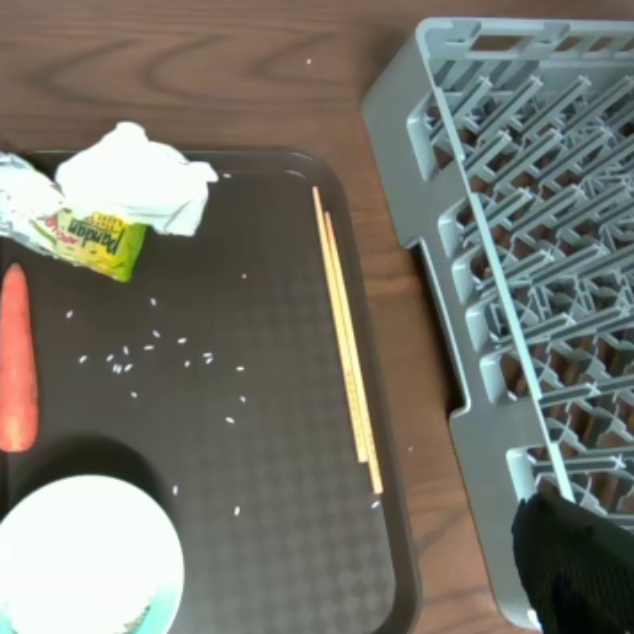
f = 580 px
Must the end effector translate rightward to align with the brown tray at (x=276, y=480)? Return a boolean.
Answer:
True
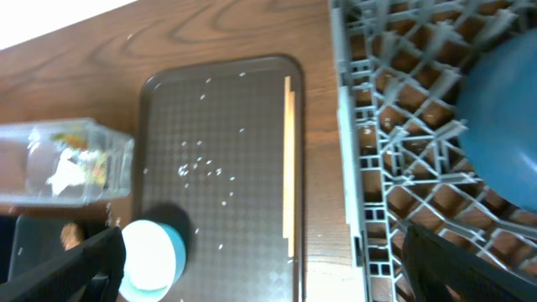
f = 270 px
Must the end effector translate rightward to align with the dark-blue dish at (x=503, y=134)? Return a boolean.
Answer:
True
